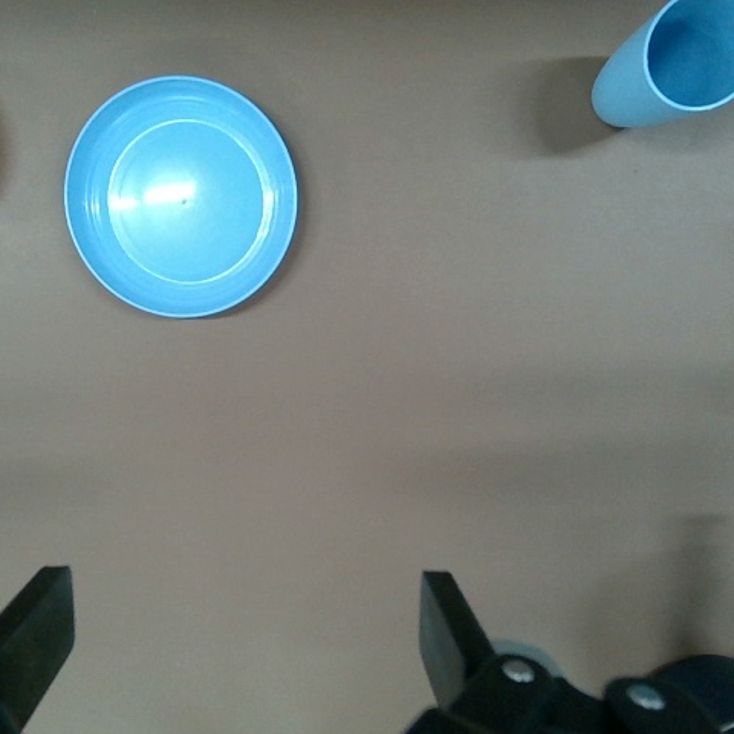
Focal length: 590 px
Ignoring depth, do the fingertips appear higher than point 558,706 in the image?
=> Yes.
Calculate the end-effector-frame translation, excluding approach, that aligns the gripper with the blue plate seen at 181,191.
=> Left by 8.2 centimeters, up by 17.2 centimeters.
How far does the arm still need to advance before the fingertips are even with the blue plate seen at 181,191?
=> 37.4 centimeters.
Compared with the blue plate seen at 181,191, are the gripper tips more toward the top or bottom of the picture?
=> Bottom.
